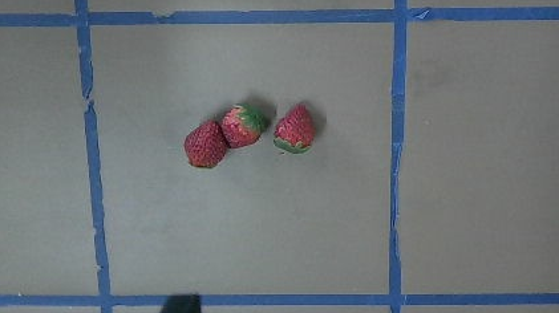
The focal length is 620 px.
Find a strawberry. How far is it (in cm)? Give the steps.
Location: (294, 131)
Endpoints: (280, 148), (310, 118)
Size in pixels = √((310 − 280)² + (148 − 118)²) = 42 px
Actual size ≈ 3.2 cm
Depth = focal length × actual size / size in pixels = 620 × 3.2 / 42 = 47.2 cm
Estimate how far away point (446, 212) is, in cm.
50.1
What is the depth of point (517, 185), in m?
0.496
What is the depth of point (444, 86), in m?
0.482
